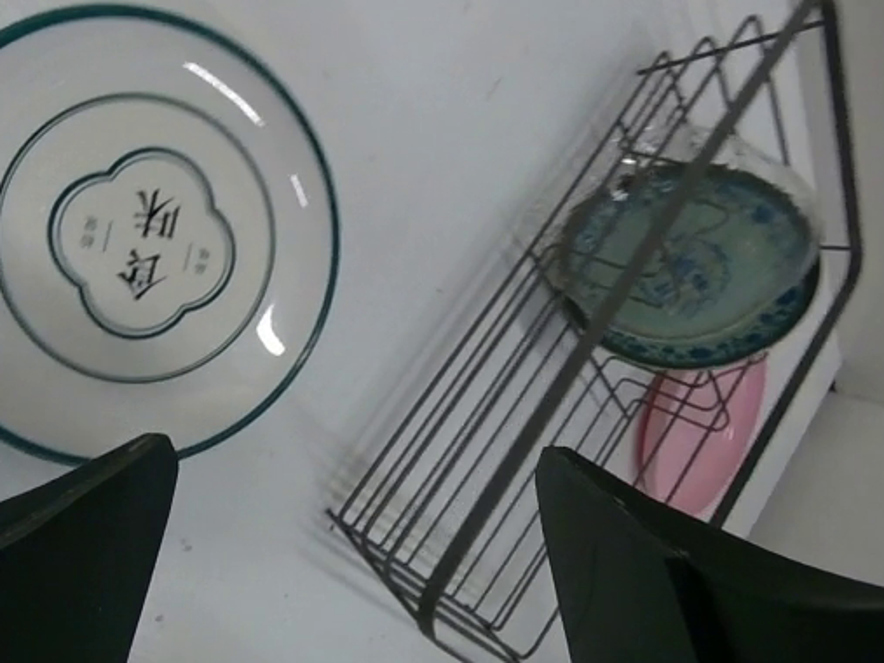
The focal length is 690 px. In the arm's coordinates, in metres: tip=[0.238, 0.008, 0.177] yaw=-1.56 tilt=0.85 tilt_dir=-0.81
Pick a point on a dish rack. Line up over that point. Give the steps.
Dish rack: pixel (440, 517)
Spot straight below the gripper: (92, 304)
Gap right in the picture ≈ 0.201 m
Gap up in the picture ≈ -0.174 m
Picture right, in the arm's axes = (cos(yaw), sin(yaw)) = (cos(-1.56), sin(-1.56)) = (0.011, -1.000)
Picture up, in the arm's axes = (-sin(yaw), cos(yaw)) = (1.000, 0.011)
Move = gap right × picture right + gap up × picture up = 0.201 × (0.011, -1.000) + (-0.174) × (1.000, 0.011) = (-0.172, -0.203) m
Target = tip + move = (0.238, 0.008) + (-0.172, -0.203) = (0.066, -0.195) m
Distance to move = √((-0.172)² + (-0.203)²) = 0.266 m
Lined up already (within 0.02 m)? 0.266 ≥ 0.02, so no
